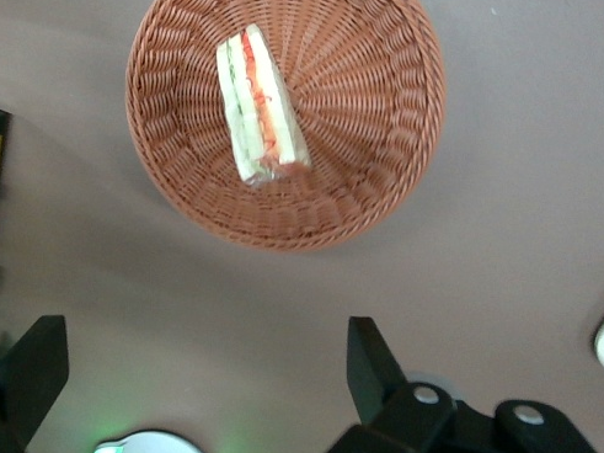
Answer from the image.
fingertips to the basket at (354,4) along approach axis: 12.0 in.
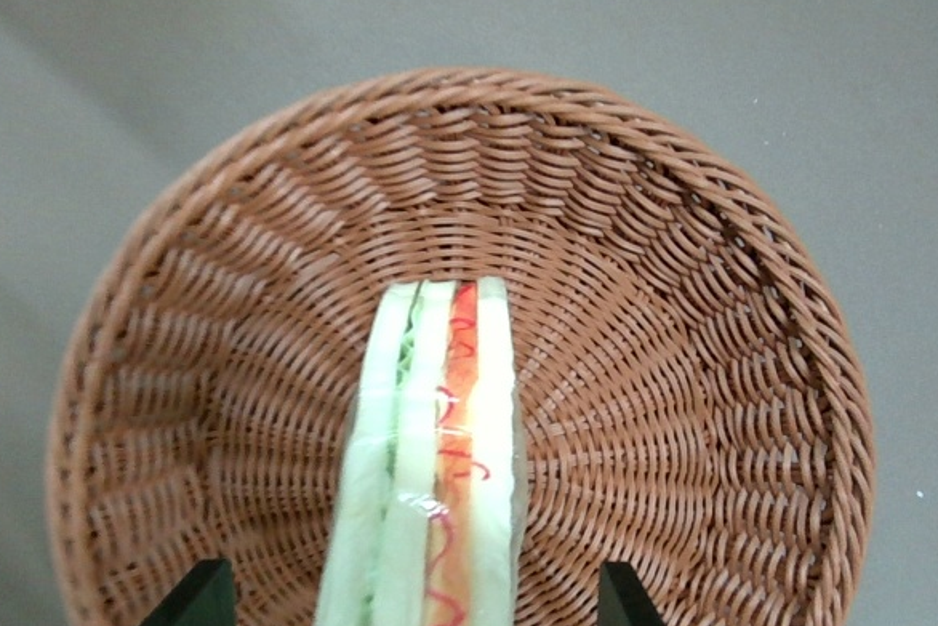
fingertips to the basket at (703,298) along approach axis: 3.8 in.
